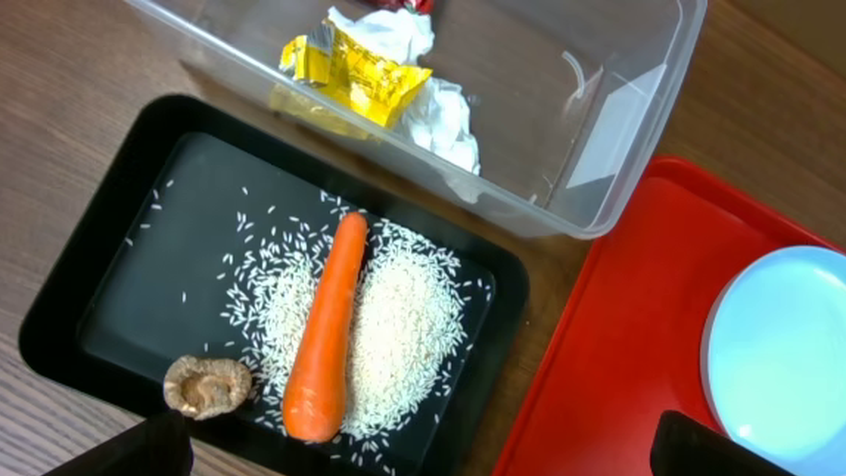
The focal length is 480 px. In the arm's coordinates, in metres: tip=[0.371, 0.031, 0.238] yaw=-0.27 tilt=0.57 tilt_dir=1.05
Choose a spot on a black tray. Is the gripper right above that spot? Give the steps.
Black tray: at (111, 324)
Spot straight below the gripper: (367, 346)
Offset right in the picture ≈ -0.169 m
Offset up in the picture ≈ 0.013 m
Picture right, in the arm's axes = (cos(yaw), sin(yaw)) = (cos(-0.27), sin(-0.27)) = (0.964, -0.267)
Picture up, in the arm's axes = (-sin(yaw), cos(yaw)) = (0.267, 0.964)
Move = offset right * picture right + offset up * picture up = -0.169 * (0.964, -0.267) + 0.013 * (0.267, 0.964) = (-0.159, 0.058) m
Target = tip + move = (0.371, 0.031) + (-0.159, 0.058) = (0.212, 0.089) m
Length of the move = sqrt((-0.159)^2 + 0.058^2) = 0.169 m
Lined up (within 0.02 m)? 0.169 >= 0.02, so no
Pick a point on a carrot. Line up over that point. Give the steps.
Carrot: at (314, 395)
Spot straight below the gripper: (367, 346)
Offset right in the picture ≈ -0.033 m
Offset up in the picture ≈ -0.027 m
Picture right, in the arm's axes = (cos(yaw), sin(yaw)) = (cos(-0.27), sin(-0.27)) = (0.964, -0.267)
Picture up, in the arm's axes = (-sin(yaw), cos(yaw)) = (0.267, 0.964)
Move = offset right * picture right + offset up * picture up = -0.033 * (0.964, -0.267) + (-0.027) * (0.267, 0.964) = (-0.039, -0.017) m
Target = tip + move = (0.371, 0.031) + (-0.039, -0.017) = (0.332, 0.014) m
Length of the move = sqrt((-0.039)^2 + (-0.017)^2) = 0.043 m
Lined up before moving (within 0.02 m)? 0.043 >= 0.02, so no
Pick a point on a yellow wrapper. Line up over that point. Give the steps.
Yellow wrapper: at (373, 86)
Spot straight below the gripper: (367, 346)
Offset right in the picture ≈ -0.002 m
Offset up in the picture ≈ 0.162 m
Picture right, in the arm's axes = (cos(yaw), sin(yaw)) = (cos(-0.27), sin(-0.27)) = (0.964, -0.267)
Picture up, in the arm's axes = (-sin(yaw), cos(yaw)) = (0.267, 0.964)
Move = offset right * picture right + offset up * picture up = -0.002 * (0.964, -0.267) + 0.162 * (0.267, 0.964) = (0.041, 0.157) m
Target = tip + move = (0.371, 0.031) + (0.041, 0.157) = (0.412, 0.188) m
Length of the move = sqrt(0.041^2 + 0.157^2) = 0.162 m
Lined up before moving (within 0.02 m)? 0.162 >= 0.02, so no
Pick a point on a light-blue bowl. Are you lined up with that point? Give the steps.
Light-blue bowl: at (799, 341)
Spot straight below the gripper: (367, 346)
Offset right in the picture ≈ 0.359 m
Offset up in the picture ≈ 0.004 m
Picture right, in the arm's axes = (cos(yaw), sin(yaw)) = (cos(-0.27), sin(-0.27)) = (0.964, -0.267)
Picture up, in the arm's axes = (-sin(yaw), cos(yaw)) = (0.267, 0.964)
Move = offset right * picture right + offset up * picture up = 0.359 * (0.964, -0.267) + 0.004 * (0.267, 0.964) = (0.347, -0.092) m
Target = tip + move = (0.371, 0.031) + (0.347, -0.092) = (0.718, -0.061) m
Length of the move = sqrt(0.347^2 + (-0.092)^2) = 0.359 m
Lined up (within 0.02 m)? 0.359 >= 0.02, so no
